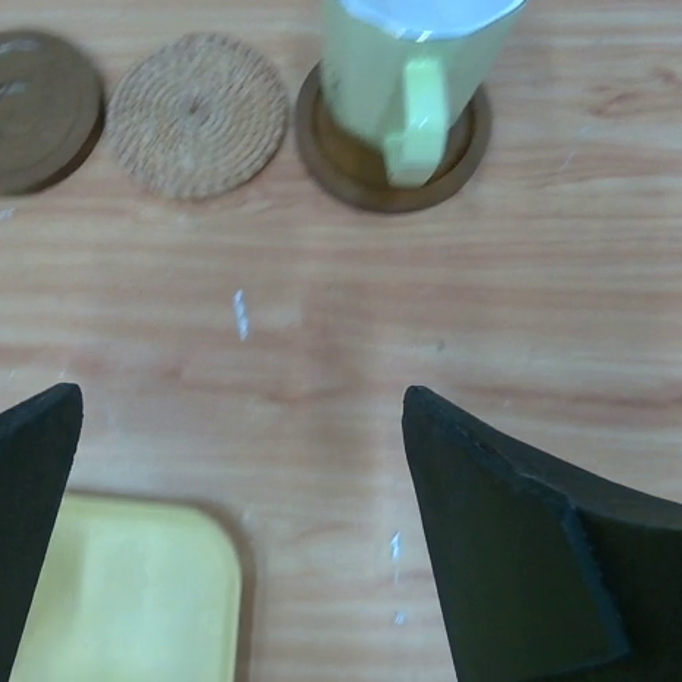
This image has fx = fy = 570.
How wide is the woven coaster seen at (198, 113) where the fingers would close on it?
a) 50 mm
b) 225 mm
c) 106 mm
c) 106 mm

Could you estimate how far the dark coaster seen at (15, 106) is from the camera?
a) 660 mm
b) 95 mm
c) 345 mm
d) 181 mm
c) 345 mm

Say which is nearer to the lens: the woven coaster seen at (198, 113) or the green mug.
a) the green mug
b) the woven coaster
a) the green mug

